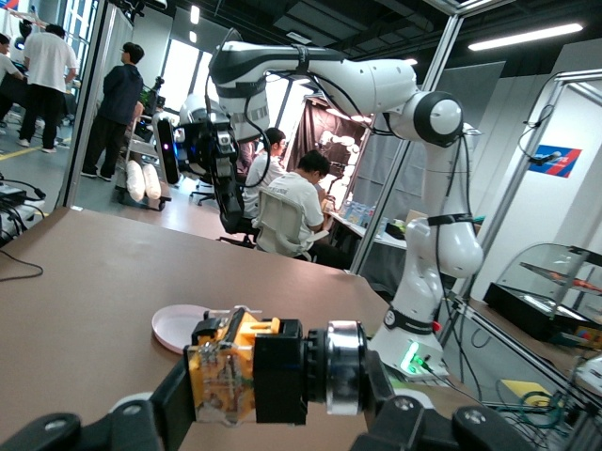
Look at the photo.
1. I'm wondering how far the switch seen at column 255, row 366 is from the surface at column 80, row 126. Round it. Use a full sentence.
The estimated distance from the switch seen at column 255, row 366 to the surface at column 80, row 126 is 138 cm.
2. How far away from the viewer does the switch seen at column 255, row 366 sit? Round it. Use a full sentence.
In camera coordinates, the switch seen at column 255, row 366 has a depth of 13 cm.
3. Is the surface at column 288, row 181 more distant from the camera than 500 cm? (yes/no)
no
